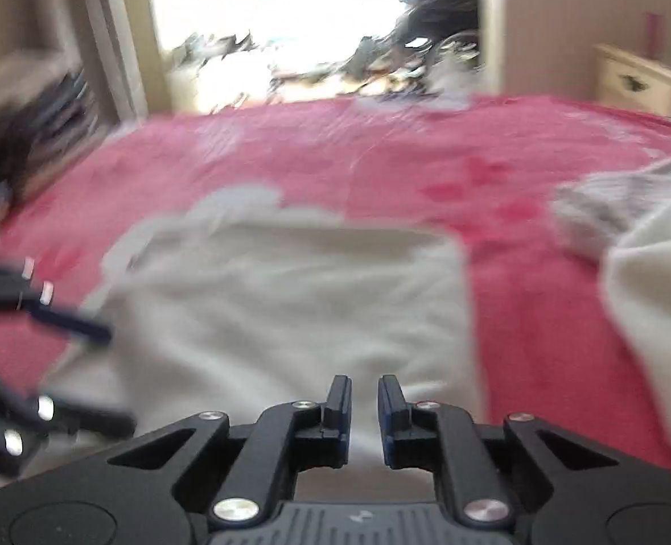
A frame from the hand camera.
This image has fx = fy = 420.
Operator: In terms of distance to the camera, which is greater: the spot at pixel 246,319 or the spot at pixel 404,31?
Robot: the spot at pixel 404,31
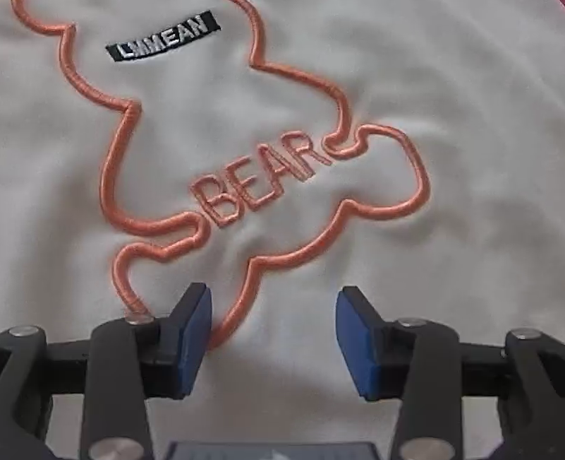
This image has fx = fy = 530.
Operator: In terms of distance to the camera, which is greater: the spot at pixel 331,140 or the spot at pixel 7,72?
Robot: the spot at pixel 331,140
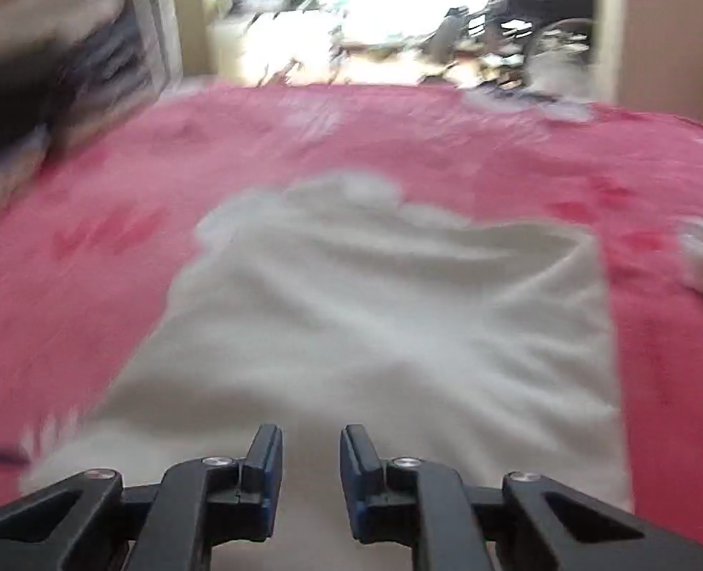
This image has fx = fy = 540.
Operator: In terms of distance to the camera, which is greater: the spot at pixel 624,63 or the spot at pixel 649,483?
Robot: the spot at pixel 624,63
